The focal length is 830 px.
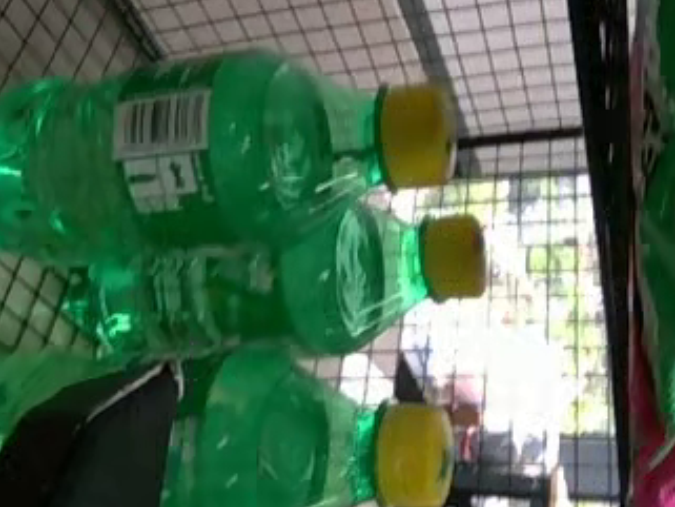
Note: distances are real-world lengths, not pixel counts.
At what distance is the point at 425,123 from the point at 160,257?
95mm

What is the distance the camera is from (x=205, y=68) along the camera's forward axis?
9.85 inches

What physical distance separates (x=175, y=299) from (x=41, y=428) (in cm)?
19.1

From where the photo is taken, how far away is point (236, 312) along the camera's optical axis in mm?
261

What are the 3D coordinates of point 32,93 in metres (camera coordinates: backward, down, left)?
(-0.282, -0.051, 0.098)

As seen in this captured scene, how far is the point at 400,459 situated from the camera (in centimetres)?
22.7

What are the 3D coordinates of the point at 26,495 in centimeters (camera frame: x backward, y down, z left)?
(-7.0, 2.1, 2.6)

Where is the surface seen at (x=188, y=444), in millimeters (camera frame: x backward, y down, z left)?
(-230, 54, 42)

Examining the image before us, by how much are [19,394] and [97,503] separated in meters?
0.194

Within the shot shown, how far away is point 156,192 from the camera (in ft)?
0.814

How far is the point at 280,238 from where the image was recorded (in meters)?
0.255

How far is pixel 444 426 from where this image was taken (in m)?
0.241

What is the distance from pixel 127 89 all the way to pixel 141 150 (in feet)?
0.072

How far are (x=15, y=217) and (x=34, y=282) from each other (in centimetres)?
5.5

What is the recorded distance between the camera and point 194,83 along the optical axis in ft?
0.806

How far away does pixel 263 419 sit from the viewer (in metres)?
0.234

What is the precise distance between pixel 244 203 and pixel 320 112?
0.035 metres

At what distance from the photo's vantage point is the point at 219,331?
26.5 cm
